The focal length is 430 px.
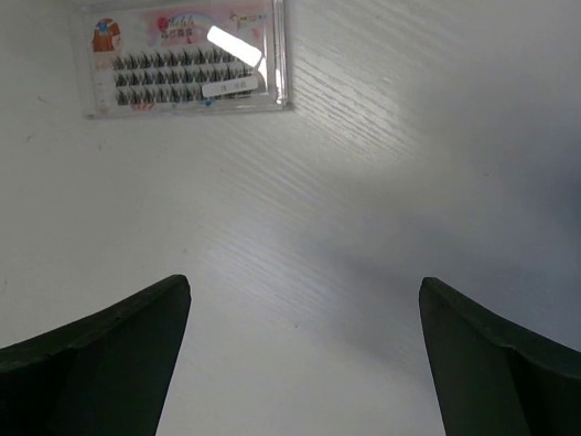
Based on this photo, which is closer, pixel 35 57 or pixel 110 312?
pixel 110 312

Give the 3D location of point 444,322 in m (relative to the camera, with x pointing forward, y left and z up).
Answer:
(0.117, -0.043, -0.029)

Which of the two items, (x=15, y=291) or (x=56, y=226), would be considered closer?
(x=56, y=226)

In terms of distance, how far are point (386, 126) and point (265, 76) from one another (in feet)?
0.22

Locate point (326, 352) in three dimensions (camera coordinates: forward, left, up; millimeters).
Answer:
(246, -21, -77)

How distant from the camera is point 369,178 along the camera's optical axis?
0.721 ft

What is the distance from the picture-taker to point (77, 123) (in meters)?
0.26

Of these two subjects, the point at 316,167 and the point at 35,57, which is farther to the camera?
the point at 35,57

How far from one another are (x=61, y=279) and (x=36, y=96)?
0.11 metres

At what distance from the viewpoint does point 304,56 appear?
21.7 cm

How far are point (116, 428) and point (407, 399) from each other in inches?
7.18

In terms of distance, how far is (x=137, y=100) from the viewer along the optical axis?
9.75 inches

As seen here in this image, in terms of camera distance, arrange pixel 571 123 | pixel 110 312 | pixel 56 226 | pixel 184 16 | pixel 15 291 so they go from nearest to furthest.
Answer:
pixel 110 312, pixel 571 123, pixel 184 16, pixel 56 226, pixel 15 291

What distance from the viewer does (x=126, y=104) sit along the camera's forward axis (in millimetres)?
250

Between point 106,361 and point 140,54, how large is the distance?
0.19m

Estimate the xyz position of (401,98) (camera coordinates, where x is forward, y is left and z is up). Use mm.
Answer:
(208, -54, 58)

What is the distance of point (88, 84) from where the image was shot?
254mm

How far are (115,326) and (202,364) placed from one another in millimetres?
186

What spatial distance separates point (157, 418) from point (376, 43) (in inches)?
7.13

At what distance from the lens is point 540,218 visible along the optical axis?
0.656 ft

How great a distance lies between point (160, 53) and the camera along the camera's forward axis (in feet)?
0.78

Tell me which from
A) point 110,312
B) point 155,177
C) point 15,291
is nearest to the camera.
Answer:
point 110,312

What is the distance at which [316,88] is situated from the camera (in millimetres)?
218
